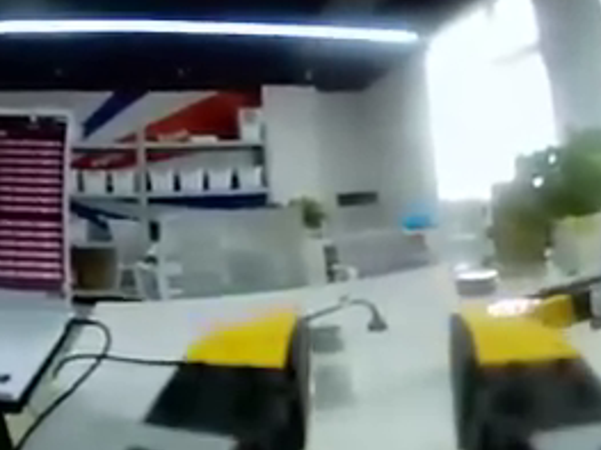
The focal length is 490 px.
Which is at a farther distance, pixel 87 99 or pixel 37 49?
pixel 87 99

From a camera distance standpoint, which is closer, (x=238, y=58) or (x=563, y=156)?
(x=563, y=156)

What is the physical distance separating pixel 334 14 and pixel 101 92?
3.010m

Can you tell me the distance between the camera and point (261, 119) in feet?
18.496

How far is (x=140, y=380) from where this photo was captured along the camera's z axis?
2.082 feet

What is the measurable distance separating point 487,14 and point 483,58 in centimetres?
39.6

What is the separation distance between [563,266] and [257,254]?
108.7 centimetres

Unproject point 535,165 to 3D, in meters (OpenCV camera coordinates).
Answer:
(0.637, -0.142, 1.177)

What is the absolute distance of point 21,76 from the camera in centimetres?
468.0

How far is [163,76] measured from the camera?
5.419m

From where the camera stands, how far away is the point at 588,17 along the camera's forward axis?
254.1 centimetres

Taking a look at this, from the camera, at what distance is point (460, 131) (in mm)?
4275

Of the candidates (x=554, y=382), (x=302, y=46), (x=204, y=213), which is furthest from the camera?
(x=302, y=46)

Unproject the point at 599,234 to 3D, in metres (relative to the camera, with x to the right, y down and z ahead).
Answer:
(0.718, 0.058, 1.001)

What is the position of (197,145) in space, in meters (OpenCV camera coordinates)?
(-1.205, -0.883, 5.404)

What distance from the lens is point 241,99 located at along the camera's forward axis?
18.413 feet

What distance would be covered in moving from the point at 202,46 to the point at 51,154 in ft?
15.715

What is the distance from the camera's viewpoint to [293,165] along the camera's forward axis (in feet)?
18.460

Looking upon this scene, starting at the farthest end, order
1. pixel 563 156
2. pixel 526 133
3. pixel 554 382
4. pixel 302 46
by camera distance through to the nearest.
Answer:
pixel 302 46, pixel 526 133, pixel 563 156, pixel 554 382

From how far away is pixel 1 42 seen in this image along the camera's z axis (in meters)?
4.210

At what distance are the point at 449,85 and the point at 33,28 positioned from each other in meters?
3.902

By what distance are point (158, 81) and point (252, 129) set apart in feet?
4.258

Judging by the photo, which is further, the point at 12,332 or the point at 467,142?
the point at 467,142
